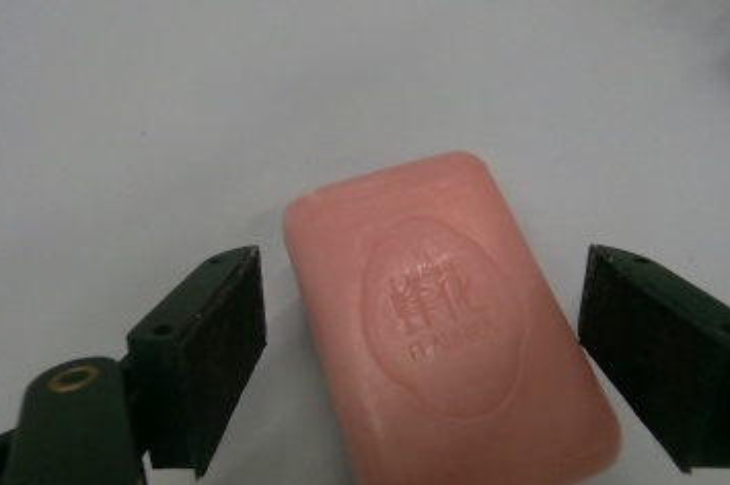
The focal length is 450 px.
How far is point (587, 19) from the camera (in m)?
0.168
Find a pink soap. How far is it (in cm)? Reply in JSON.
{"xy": [473, 412], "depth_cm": 8.7}
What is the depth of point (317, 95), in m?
0.151
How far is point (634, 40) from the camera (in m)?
0.164
